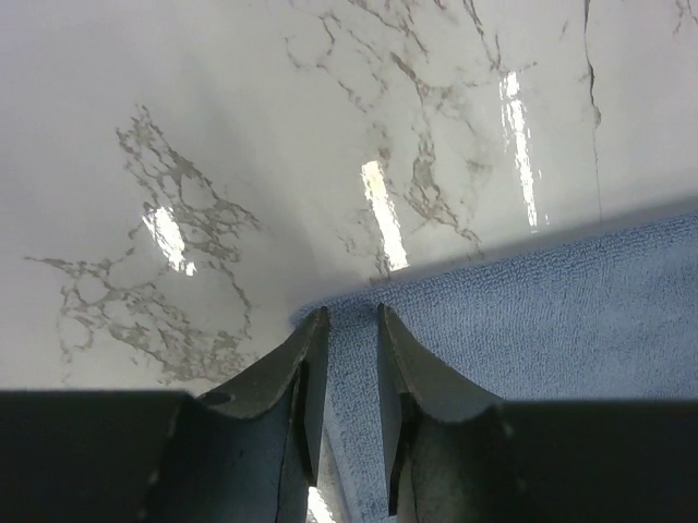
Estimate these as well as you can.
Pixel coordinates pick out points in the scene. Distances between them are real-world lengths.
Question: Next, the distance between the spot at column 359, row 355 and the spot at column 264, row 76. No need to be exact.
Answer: approx. 10 cm

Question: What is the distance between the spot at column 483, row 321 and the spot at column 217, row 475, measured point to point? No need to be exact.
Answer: approx. 14 cm

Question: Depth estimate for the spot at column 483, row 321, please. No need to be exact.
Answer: approx. 17 cm

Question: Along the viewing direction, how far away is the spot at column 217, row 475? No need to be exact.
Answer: approx. 5 cm

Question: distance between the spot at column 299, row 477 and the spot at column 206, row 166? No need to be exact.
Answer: approx. 9 cm

